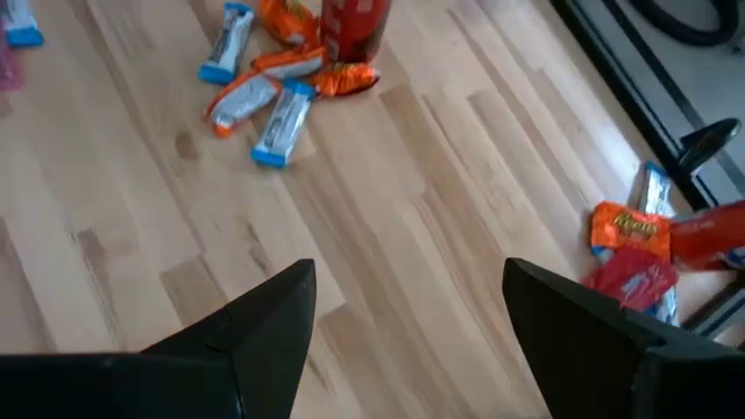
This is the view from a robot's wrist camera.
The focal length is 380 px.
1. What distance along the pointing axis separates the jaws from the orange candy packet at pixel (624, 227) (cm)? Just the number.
27.7
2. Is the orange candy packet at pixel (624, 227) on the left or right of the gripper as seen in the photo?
right
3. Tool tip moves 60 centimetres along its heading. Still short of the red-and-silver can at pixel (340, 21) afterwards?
No
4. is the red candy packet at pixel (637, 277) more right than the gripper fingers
Yes
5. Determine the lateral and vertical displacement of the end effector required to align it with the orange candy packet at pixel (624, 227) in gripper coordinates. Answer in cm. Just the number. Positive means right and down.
[25.2, 10.5]
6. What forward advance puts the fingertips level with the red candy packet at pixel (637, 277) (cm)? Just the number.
24.6
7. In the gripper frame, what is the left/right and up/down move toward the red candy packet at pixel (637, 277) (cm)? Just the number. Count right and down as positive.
[25.8, 14.8]
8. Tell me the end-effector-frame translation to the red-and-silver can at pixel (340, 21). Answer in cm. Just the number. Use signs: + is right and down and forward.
[-4.7, -9.6, 28.4]
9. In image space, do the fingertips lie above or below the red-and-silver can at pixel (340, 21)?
Below
